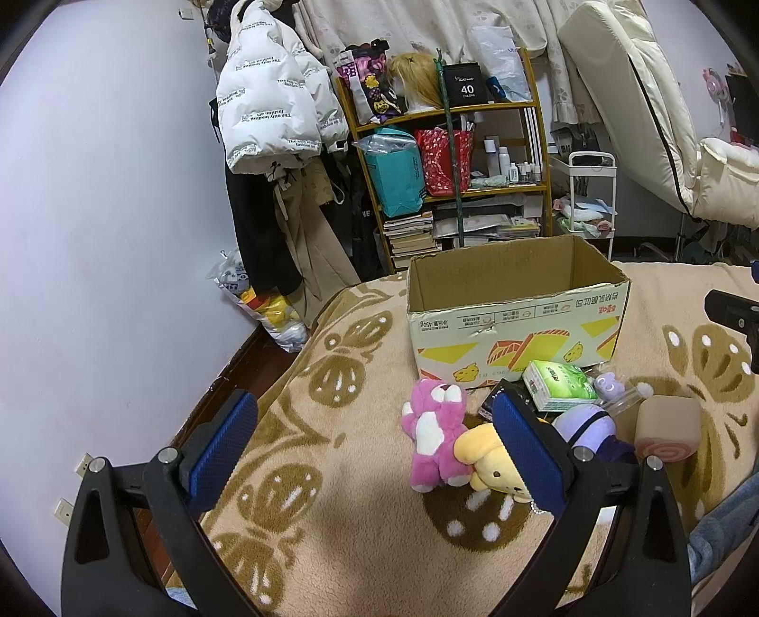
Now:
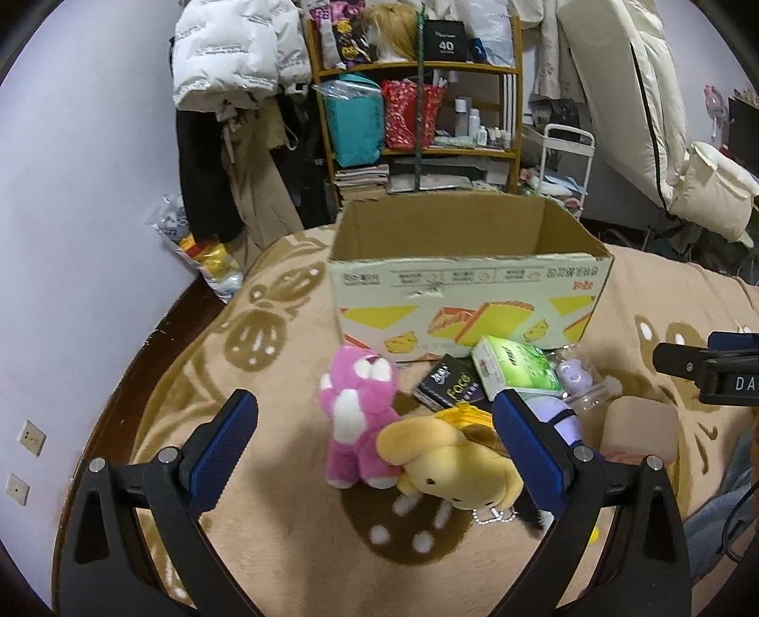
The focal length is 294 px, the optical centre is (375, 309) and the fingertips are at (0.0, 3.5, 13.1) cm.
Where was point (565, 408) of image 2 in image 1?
[599, 411]
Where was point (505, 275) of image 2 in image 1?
[543, 310]
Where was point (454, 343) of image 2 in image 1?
[508, 369]
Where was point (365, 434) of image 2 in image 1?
[444, 445]
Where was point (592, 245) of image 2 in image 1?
[613, 273]
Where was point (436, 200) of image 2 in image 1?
[481, 252]
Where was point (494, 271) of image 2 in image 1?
[533, 308]
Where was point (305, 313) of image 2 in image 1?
[379, 356]
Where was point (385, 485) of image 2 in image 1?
[461, 483]
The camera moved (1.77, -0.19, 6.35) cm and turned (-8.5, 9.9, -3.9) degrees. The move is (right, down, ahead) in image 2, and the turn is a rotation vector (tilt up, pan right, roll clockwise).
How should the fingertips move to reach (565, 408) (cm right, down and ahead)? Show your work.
Same point in image 1: (599, 411)
Lens distortion: too large to triangulate
Estimated depth ≈ 18.1 cm
Right of the camera ≈ 14.5 cm
Down from the camera ≈ 7.6 cm
From the fingertips = (right, down, depth) − fingertips = (14.5, 7.6, 18.1) − (0.0, 3.5, 13.1) = (14.5, 4.1, 5.0) cm
Would the fingertips close on that exact spot? no
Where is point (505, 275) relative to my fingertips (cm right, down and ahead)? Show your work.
Same point in image 1: (543, 310)
Lens distortion: too large to triangulate
Estimated depth ≈ 20.2 cm
Right of the camera ≈ 9.7 cm
Down from the camera ≈ -2.5 cm
From the fingertips = (right, down, depth) − fingertips = (9.7, -2.5, 20.2) − (0.0, 3.5, 13.1) = (9.7, -6.0, 7.1) cm
Would the fingertips close on that exact spot? no
